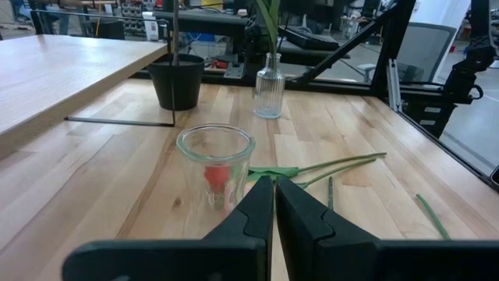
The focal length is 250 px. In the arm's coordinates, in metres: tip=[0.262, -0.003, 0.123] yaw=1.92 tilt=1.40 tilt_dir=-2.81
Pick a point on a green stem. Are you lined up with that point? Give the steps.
Green stem: at (435, 219)
Where the gripper would land if lowered straight down: below the picture
Error right in the picture ~ 0.223 m
Error up in the picture ~ 0.131 m
Picture right, in the arm's axes = (cos(yaw), sin(yaw)) = (cos(1.92), sin(1.92)) = (-0.342, 0.940)
Picture up, in the arm's axes = (-sin(yaw), cos(yaw)) = (-0.940, -0.342)
Move = error right * picture right + error up * picture up = 0.223 * (-0.342, 0.940) + 0.131 * (-0.940, -0.342) = (-0.199, 0.165) m
Target = tip + move = (0.262, -0.003) + (-0.199, 0.165) = (0.063, 0.162) m
Distance to move = sqrt((-0.199)**2 + 0.165**2) = 0.259 m
Lined up (within 0.02 m)? 0.259 >= 0.02, so no
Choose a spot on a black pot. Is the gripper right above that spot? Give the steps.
Black pot: at (185, 74)
Where the gripper would land if lowered straight down: below the picture
Error right in the picture ~ -0.135 m
Error up in the picture ~ 0.411 m
Picture right, in the arm's axes = (cos(yaw), sin(yaw)) = (cos(1.92), sin(1.92)) = (-0.342, 0.940)
Picture up, in the arm's axes = (-sin(yaw), cos(yaw)) = (-0.940, -0.342)
Move = error right * picture right + error up * picture up = -0.135 * (-0.342, 0.940) + 0.411 * (-0.940, -0.342) = (-0.340, -0.267) m
Target = tip + move = (0.262, -0.003) + (-0.340, -0.267) = (-0.078, -0.270) m
Distance to move = sqrt((-0.340)**2 + (-0.267)**2) = 0.432 m
Lined up (within 0.02 m)? 0.432 >= 0.02, so no
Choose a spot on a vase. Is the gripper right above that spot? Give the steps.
Vase: at (270, 79)
Where the gripper would land if lowered straight down: below the picture
Error right in the picture ~ 0.032 m
Error up in the picture ~ 0.403 m
Picture right, in the arm's axes = (cos(yaw), sin(yaw)) = (cos(1.92), sin(1.92)) = (-0.342, 0.940)
Picture up, in the arm's axes = (-sin(yaw), cos(yaw)) = (-0.940, -0.342)
Move = error right * picture right + error up * picture up = 0.032 * (-0.342, 0.940) + 0.403 * (-0.940, -0.342) = (-0.390, -0.108) m
Target = tip + move = (0.262, -0.003) + (-0.390, -0.108) = (-0.128, -0.111) m
Distance to move = sqrt((-0.390)**2 + (-0.108)**2) = 0.405 m
Lined up (within 0.02 m)? 0.405 >= 0.02, so no
